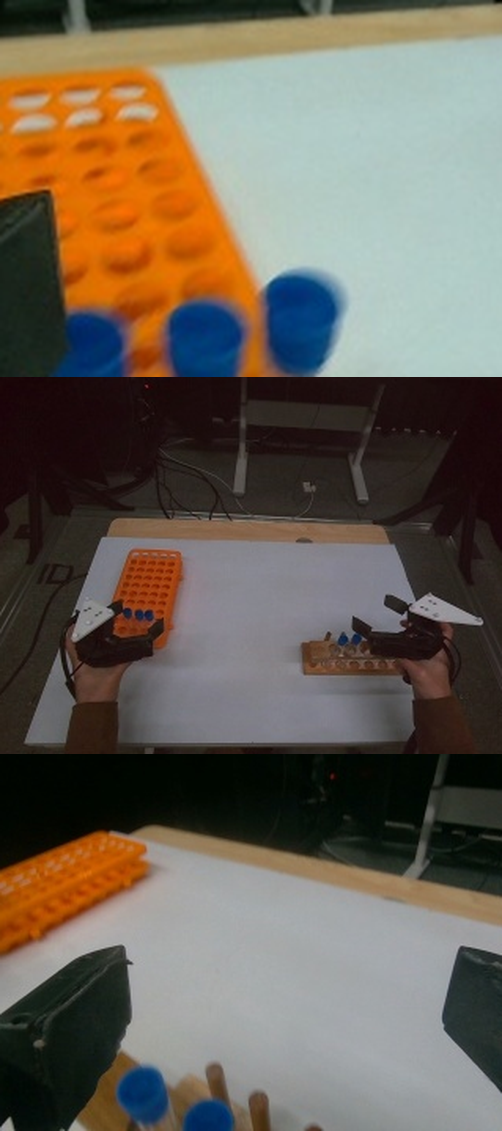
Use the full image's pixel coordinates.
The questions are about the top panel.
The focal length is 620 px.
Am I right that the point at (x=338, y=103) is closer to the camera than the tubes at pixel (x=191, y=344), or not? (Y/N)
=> N
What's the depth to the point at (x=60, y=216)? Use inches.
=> 9.3
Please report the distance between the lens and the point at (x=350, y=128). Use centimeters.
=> 38.7
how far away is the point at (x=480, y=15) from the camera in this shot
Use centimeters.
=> 60.6
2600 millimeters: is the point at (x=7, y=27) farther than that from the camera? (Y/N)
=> N
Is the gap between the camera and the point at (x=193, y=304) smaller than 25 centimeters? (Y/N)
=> Y
